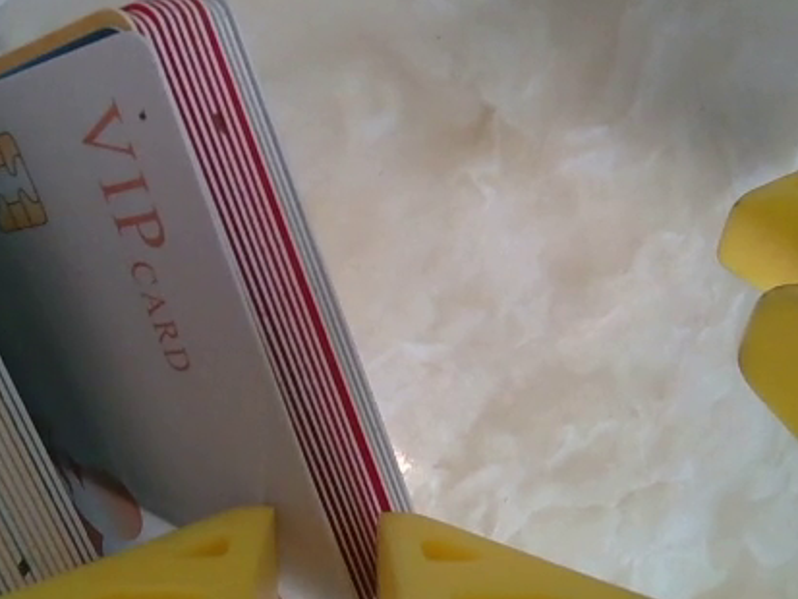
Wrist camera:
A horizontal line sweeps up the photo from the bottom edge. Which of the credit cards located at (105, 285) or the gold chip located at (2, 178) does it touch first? the credit cards
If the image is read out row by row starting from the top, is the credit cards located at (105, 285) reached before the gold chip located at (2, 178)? no
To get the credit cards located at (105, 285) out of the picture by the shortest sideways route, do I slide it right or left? left
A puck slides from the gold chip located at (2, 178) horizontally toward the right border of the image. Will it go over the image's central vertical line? yes
